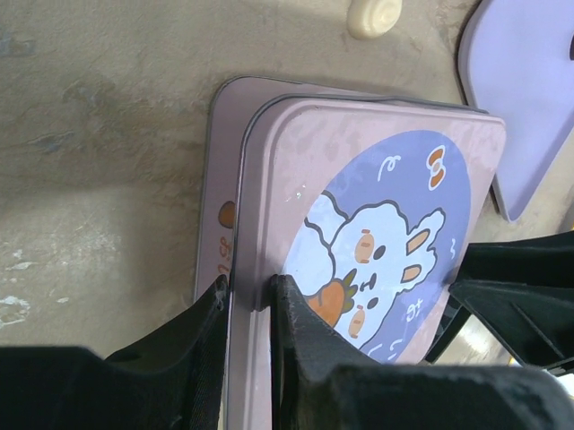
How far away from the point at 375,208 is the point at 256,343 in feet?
0.266

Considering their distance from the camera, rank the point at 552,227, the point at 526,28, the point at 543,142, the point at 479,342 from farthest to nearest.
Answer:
the point at 552,227 > the point at 479,342 > the point at 543,142 > the point at 526,28

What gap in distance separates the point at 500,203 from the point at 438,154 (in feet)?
1.013

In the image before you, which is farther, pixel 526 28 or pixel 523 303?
pixel 526 28

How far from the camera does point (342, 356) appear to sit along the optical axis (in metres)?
0.079

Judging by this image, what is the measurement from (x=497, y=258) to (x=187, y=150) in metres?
0.222

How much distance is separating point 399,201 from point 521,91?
306mm

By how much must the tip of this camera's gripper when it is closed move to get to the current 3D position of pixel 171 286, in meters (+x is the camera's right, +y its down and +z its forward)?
(-0.051, 0.012, 0.058)

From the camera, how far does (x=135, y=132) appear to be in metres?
0.166

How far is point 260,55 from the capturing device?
0.192 meters

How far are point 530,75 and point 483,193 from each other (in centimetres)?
23.6

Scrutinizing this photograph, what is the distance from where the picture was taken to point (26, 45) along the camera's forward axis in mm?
131

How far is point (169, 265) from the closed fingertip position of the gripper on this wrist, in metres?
0.073

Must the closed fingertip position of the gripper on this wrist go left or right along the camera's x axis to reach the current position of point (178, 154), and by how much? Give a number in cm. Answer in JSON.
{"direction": "left", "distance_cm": 4.1}

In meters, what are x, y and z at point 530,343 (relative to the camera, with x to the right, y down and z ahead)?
(0.162, 0.086, 0.257)

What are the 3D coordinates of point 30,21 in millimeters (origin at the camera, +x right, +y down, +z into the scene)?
(-88, -66, 130)

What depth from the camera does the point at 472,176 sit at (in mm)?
230

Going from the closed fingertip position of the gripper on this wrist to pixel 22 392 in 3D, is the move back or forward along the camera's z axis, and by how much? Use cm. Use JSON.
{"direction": "back", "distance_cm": 11.7}

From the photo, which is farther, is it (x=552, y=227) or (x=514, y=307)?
(x=552, y=227)

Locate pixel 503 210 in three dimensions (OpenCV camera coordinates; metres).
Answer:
(0.258, -0.005, 0.463)

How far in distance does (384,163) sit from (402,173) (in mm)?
17

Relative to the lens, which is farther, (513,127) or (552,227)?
(552,227)

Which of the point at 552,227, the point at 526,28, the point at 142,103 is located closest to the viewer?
the point at 142,103

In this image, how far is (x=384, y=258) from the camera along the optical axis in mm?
202

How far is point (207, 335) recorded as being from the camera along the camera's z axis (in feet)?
0.287

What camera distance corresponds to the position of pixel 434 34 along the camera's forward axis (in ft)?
0.911

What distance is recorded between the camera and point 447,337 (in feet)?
1.430
